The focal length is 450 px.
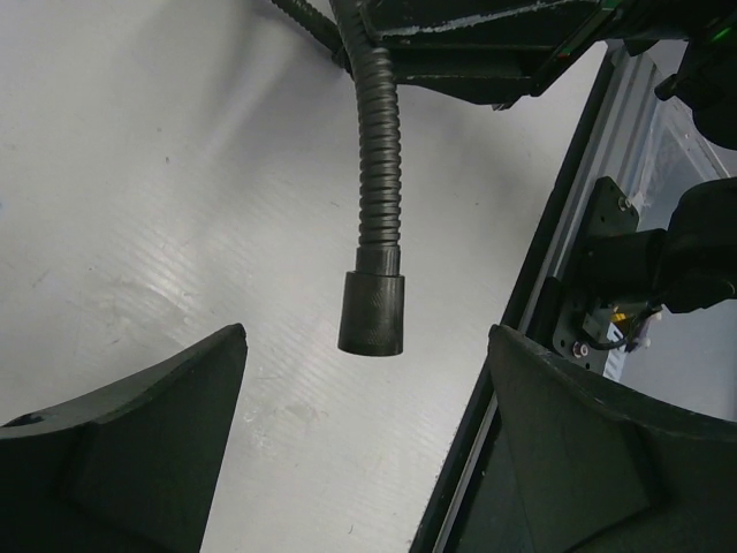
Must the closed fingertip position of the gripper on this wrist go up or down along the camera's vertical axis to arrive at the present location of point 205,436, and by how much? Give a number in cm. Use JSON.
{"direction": "down", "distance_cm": 2.1}

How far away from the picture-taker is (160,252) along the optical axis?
236 millimetres

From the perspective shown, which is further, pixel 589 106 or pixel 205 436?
pixel 589 106

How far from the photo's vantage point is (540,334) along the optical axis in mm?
382

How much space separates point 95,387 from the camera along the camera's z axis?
214 millimetres

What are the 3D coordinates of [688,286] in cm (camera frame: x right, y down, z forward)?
(23.2, 0.2, 32.8)

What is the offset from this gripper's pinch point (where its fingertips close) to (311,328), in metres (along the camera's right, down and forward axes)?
(-0.035, 0.011, 0.128)

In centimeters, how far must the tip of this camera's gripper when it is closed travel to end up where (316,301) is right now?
13.6

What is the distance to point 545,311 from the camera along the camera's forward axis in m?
0.390

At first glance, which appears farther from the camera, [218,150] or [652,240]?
[652,240]

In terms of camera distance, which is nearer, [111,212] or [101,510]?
[101,510]

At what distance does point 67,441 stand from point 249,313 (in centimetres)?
19.8

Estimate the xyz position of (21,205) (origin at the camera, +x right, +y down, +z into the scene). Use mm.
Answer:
(-161, -36, 206)

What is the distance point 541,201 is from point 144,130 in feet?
1.070

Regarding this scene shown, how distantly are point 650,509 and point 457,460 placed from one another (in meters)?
0.287

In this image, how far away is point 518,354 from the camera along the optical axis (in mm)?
118

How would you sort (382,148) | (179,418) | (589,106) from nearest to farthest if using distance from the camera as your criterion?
(179,418) → (382,148) → (589,106)

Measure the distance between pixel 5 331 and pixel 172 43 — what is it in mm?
171

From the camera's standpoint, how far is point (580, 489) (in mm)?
83

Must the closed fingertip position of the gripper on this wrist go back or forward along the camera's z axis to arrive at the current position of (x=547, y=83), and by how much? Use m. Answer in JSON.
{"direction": "forward", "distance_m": 0.040}

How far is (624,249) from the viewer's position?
385 mm

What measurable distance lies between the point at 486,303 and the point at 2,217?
30.7cm

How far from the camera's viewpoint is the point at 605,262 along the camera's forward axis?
39.7 centimetres

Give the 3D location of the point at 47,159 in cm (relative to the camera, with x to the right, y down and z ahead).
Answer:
(-15.4, -5.9, 21.3)

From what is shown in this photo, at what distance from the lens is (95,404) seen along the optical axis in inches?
3.25

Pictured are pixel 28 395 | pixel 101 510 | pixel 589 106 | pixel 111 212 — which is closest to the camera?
pixel 101 510

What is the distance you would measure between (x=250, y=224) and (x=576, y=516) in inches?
8.79
